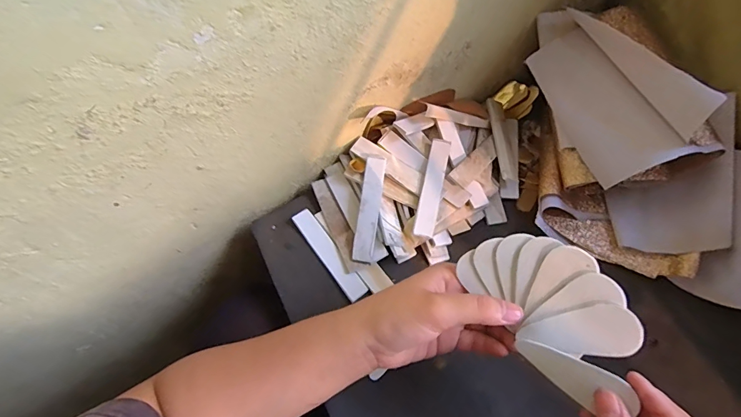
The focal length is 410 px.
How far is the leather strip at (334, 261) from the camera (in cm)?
40.8
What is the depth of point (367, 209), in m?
0.405
